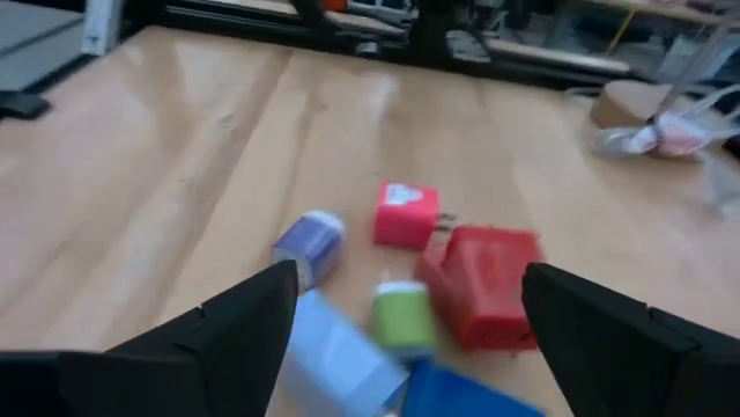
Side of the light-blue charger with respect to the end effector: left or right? Left.
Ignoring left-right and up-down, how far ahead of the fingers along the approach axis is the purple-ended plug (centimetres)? Around 9.0cm.
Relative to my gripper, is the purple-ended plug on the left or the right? Left.
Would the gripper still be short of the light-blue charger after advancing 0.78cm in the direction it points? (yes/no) Yes.
